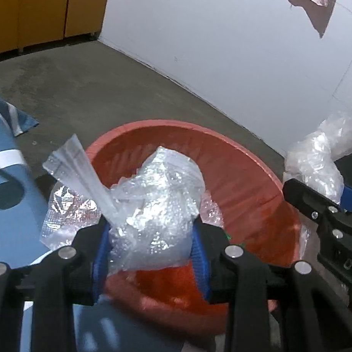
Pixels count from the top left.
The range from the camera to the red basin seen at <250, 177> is 34.3cm.
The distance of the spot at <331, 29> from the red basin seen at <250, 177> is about 104.7cm.
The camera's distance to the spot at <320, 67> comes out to 92.9cm.
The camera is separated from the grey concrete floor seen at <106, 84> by 125.4cm.
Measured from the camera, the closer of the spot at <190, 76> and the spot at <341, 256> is the spot at <341, 256>.
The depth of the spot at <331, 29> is 78.7cm.
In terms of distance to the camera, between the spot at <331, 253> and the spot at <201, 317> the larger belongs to the spot at <201, 317>.
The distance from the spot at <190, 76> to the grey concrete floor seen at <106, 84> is 53.9cm.
